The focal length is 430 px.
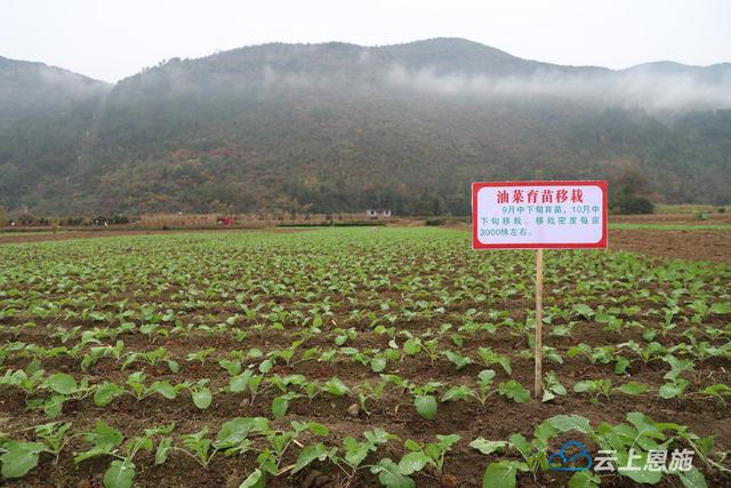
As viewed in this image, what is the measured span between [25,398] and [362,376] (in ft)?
8.75

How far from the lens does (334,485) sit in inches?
89.8

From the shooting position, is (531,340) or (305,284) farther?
(305,284)

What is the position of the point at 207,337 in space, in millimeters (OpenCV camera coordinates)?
(-1859, 1101, 5020)

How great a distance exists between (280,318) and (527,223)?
3506 mm

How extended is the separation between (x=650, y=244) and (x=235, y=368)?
19790mm

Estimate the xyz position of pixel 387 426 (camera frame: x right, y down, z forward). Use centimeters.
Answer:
(15, 123, 287)

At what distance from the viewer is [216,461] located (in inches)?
96.4

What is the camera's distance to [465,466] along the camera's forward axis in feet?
7.89

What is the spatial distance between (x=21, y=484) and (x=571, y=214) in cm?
389

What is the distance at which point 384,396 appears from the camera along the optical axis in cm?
329

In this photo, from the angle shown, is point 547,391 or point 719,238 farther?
point 719,238

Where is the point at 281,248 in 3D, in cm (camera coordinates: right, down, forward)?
(-368, 20, 1870)

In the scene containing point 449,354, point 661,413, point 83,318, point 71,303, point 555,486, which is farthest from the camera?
point 71,303

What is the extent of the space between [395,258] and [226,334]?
28.9ft

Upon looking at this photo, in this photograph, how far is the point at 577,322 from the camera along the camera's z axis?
511 centimetres

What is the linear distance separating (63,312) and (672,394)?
7.38 metres

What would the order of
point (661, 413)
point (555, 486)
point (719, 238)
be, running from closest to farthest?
point (555, 486), point (661, 413), point (719, 238)

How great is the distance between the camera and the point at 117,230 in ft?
156

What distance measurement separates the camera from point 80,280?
9641mm

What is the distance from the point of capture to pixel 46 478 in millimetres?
2373

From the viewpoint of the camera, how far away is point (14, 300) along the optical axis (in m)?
7.15

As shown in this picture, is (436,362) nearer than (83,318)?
Yes
